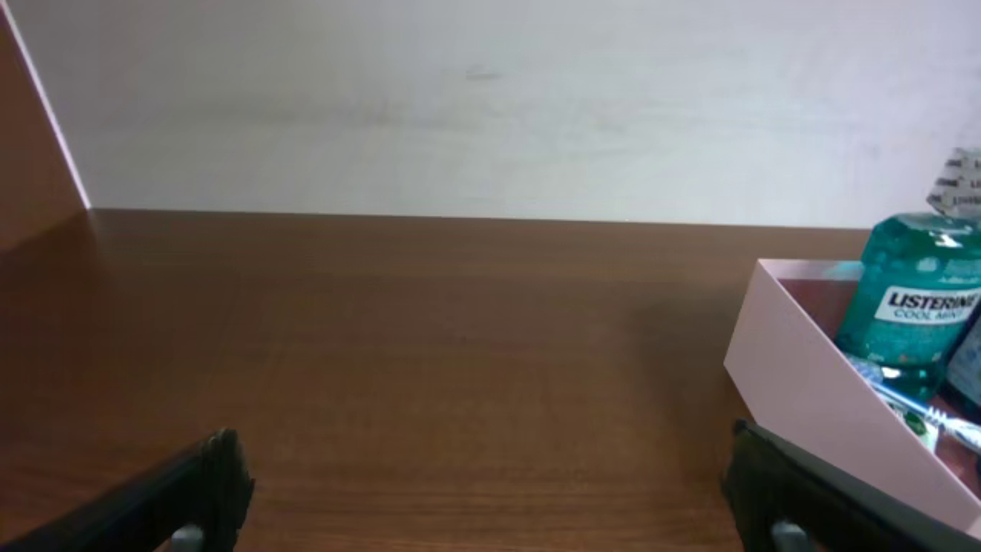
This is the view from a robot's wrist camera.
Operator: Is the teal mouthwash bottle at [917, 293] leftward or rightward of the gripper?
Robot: right
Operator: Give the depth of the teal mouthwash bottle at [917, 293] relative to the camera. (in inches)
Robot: 11.7
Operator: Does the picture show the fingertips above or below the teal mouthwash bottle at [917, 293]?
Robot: below
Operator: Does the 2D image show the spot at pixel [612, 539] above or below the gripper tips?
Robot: below
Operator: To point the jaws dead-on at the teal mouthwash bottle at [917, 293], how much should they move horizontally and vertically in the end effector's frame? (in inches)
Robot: right by 10.2, down by 2.7
